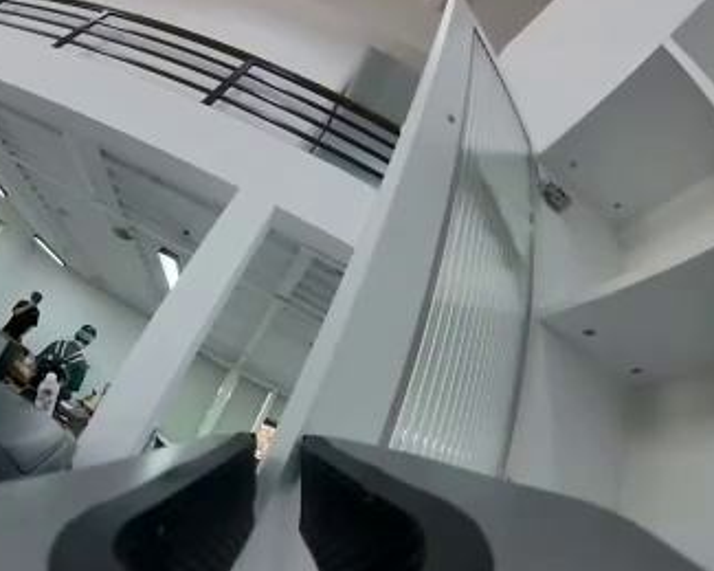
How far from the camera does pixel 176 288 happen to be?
1312 mm

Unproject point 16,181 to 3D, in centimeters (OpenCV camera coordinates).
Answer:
(-419.9, -133.6, 270.4)

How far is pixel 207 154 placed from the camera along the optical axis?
160.0 cm

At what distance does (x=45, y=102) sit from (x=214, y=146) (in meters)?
1.25

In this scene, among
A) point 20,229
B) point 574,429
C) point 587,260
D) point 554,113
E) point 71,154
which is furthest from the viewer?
point 20,229

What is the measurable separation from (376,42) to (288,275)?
253.4cm

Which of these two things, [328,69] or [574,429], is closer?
[574,429]

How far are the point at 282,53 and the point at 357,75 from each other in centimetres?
76.6

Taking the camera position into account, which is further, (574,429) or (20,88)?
(20,88)

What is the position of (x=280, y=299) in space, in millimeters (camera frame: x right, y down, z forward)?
(-674, 128, 2877)

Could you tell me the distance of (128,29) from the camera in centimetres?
193.8

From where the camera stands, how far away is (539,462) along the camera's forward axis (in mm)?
314

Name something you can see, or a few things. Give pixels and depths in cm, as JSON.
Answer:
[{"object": "railed gallery", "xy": [154, 62], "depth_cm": 194.5}]

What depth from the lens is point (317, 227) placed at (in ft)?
5.63

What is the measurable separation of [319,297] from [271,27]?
2.60 metres

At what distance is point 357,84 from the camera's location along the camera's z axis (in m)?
2.96

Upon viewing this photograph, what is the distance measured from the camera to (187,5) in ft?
7.67

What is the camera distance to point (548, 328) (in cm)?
38.2
